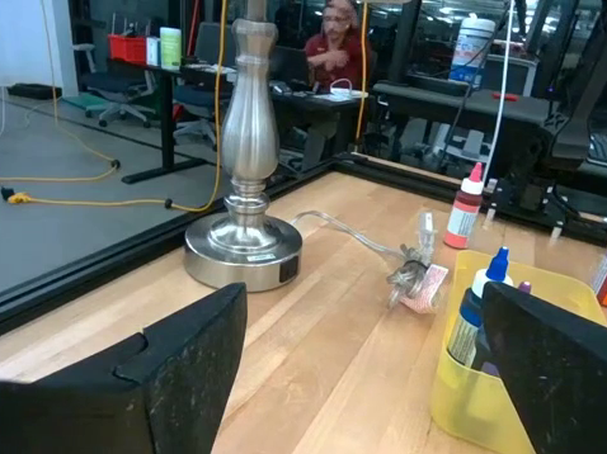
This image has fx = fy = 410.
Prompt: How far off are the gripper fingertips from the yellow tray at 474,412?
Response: 21.7 cm

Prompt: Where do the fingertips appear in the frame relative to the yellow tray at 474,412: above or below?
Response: above

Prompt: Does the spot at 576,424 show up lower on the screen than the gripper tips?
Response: yes

